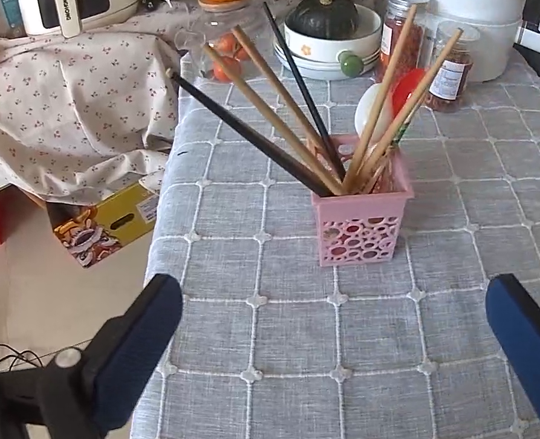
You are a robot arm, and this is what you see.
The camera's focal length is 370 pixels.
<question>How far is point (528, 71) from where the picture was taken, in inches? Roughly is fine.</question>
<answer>It's about 20 inches away.</answer>
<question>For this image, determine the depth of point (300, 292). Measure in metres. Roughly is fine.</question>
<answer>The camera is 0.33 metres from point (300, 292).</answer>
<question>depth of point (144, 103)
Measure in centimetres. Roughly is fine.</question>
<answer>The depth is 62 centimetres.</answer>
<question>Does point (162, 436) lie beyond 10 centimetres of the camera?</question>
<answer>yep</answer>
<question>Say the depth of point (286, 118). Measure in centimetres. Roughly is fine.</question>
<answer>About 47 centimetres from the camera.</answer>
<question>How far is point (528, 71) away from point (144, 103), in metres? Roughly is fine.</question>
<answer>About 0.69 metres, straight-line.</answer>
